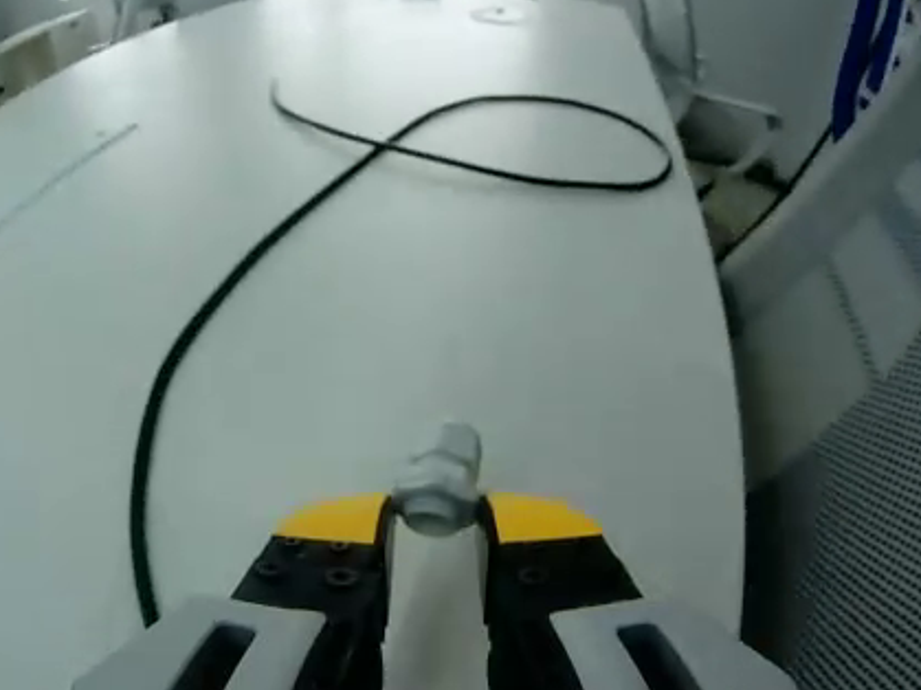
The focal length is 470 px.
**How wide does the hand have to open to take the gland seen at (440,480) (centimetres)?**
about 2.1cm

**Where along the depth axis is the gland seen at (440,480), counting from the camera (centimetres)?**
about 11.1cm

